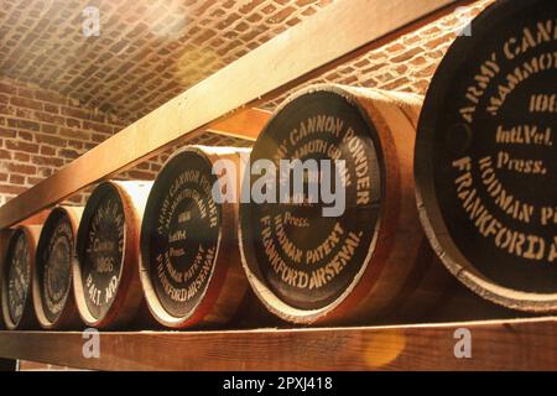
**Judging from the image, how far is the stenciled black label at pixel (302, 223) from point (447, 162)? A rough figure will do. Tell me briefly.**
Estimated: 1 foot.

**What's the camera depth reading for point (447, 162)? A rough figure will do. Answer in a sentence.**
Point (447, 162) sits about 5 feet away.

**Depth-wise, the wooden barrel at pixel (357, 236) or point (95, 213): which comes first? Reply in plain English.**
The wooden barrel at pixel (357, 236), by the look of it.

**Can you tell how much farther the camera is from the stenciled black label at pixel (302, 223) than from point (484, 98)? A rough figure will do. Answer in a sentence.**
Depth difference is 1 foot.

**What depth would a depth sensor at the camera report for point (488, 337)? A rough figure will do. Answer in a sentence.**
The camera is 4 feet from point (488, 337).

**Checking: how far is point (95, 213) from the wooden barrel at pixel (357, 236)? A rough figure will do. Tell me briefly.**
Best guess: 4 feet.

